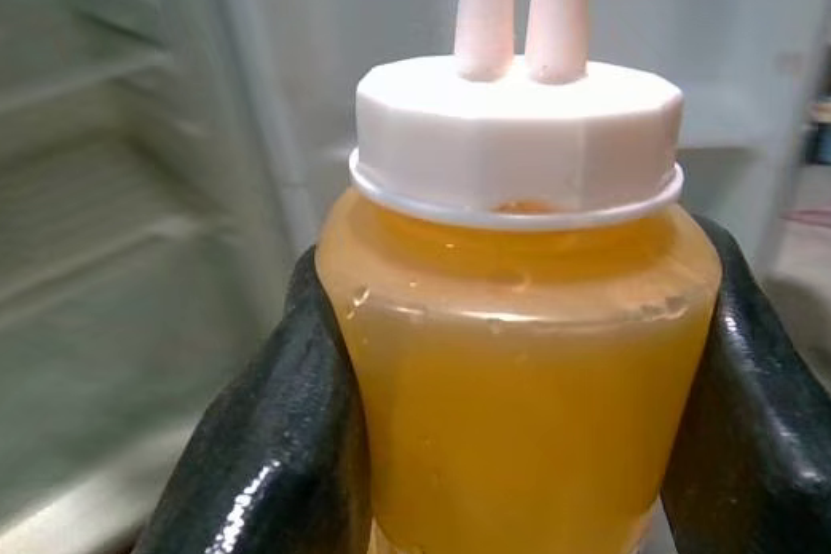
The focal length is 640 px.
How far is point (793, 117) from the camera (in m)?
0.42
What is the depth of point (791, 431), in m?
0.06
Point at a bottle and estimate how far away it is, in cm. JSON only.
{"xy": [519, 277], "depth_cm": 6.0}
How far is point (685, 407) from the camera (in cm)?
7.1
